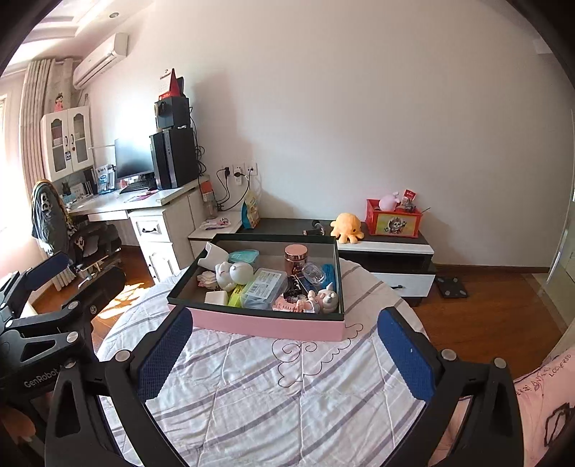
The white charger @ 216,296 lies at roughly 15 in from the camera.
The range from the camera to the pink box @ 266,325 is 12 in.
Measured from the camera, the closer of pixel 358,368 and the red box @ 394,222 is pixel 358,368.
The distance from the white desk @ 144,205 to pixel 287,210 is 37 in.
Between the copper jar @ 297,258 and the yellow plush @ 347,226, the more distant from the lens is the yellow plush.
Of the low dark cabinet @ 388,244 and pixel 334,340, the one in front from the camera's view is pixel 334,340.
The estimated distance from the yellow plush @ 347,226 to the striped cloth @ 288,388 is 41 in.
